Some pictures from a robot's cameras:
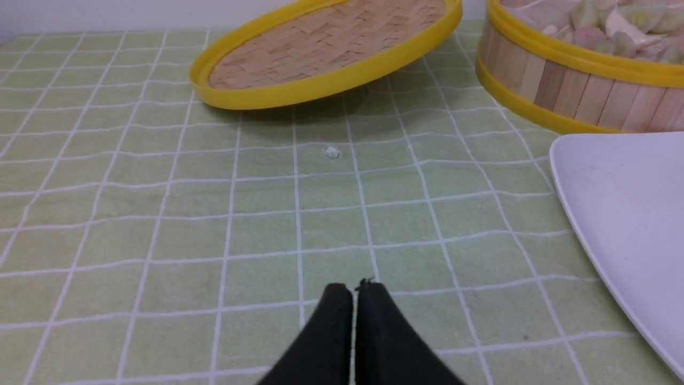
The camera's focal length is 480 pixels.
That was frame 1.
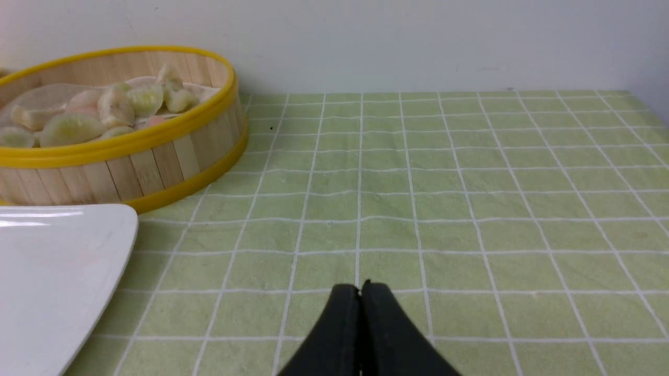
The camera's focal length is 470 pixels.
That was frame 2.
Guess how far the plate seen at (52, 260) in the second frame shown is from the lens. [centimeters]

36.0 cm

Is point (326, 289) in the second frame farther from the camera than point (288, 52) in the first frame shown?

Nope

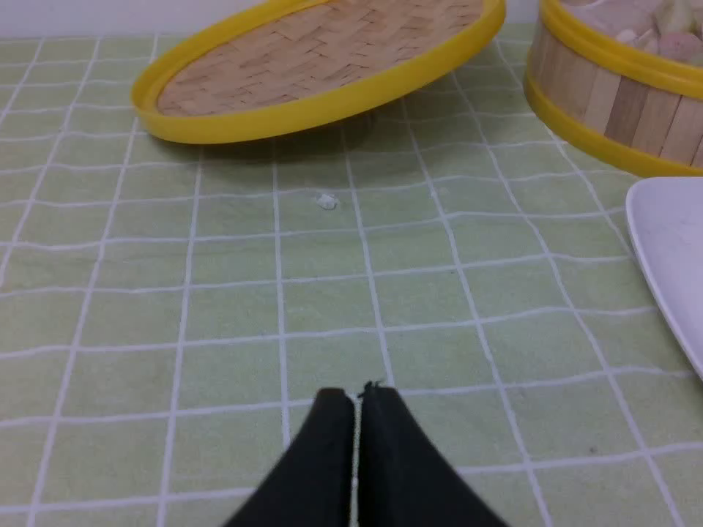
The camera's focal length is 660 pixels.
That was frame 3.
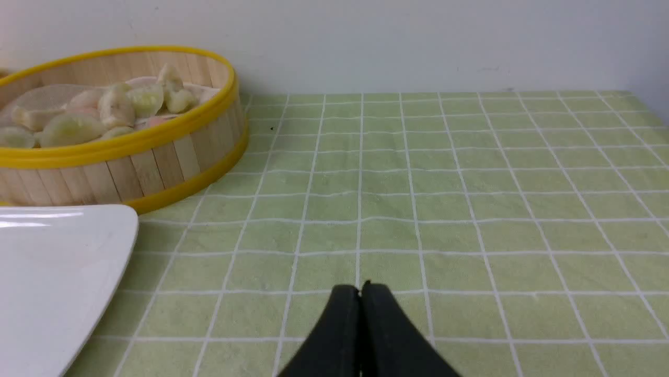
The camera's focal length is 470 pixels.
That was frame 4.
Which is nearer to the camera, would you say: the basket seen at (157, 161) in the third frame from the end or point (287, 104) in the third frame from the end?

The basket seen at (157, 161) in the third frame from the end

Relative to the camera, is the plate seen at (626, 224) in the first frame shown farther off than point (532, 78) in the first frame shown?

Nope

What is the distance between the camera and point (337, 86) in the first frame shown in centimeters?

35.2 cm

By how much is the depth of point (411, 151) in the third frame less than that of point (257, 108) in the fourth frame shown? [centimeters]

15.8 cm

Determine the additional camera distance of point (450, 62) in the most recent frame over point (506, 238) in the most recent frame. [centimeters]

21.5 cm

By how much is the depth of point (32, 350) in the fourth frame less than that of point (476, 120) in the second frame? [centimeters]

25.0 cm

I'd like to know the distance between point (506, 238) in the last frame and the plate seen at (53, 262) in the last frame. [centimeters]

34.6 cm

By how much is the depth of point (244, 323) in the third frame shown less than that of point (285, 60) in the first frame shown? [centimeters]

16.9 cm

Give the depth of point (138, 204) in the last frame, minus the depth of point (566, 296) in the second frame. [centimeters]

9.2 cm

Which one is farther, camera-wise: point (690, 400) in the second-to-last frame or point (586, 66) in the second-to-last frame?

Point (586, 66) in the second-to-last frame

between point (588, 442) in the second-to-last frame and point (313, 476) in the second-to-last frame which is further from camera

Point (588, 442) in the second-to-last frame

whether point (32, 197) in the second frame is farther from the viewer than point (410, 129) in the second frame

Nope

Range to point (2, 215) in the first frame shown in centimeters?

33.8 cm

